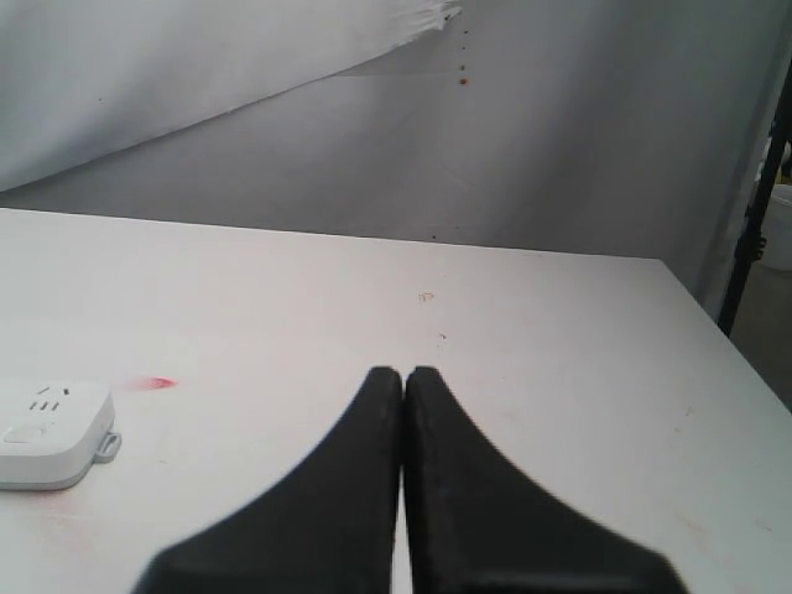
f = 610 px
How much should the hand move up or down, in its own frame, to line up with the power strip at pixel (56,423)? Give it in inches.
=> down: 5.2
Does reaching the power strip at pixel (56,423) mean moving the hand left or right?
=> left
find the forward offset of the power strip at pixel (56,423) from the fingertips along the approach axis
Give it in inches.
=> 7.9
